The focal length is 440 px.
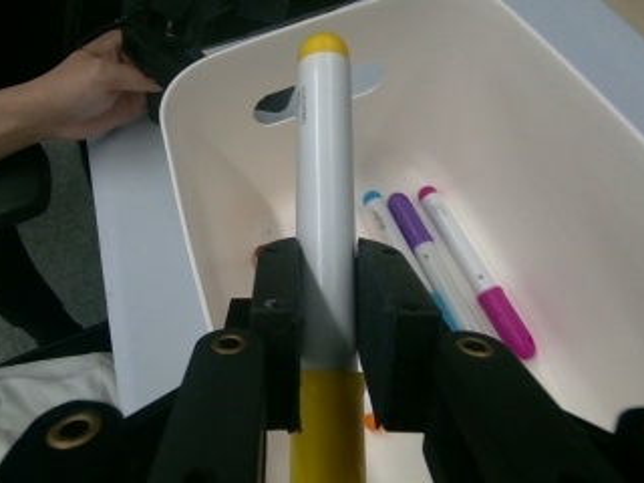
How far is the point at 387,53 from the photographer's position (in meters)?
0.263

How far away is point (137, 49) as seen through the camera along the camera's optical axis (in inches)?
11.55

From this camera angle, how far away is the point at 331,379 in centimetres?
9.2

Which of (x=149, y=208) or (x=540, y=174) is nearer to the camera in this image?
(x=540, y=174)

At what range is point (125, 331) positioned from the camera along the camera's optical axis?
31.0cm

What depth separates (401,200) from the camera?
0.325m

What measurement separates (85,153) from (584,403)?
0.445 metres

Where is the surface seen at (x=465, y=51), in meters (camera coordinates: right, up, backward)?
(0.081, 0.108, -0.255)

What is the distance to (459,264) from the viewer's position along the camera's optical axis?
30.3 cm

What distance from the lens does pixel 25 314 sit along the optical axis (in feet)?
1.615

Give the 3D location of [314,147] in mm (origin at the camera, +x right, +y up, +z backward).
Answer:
(-2, 25, -117)

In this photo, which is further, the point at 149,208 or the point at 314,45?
the point at 149,208

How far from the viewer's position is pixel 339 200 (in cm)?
10.9

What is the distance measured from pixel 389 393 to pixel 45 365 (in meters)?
0.429

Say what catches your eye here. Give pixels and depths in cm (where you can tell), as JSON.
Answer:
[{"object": "pink cap", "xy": [508, 325], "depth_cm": 28.1}, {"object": "blue cap", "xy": [445, 310]}, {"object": "purple cap", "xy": [413, 230], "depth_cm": 31.2}]

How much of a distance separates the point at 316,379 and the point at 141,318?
0.258 meters

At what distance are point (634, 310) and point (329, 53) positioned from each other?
0.627 ft

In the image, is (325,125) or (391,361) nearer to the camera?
(391,361)
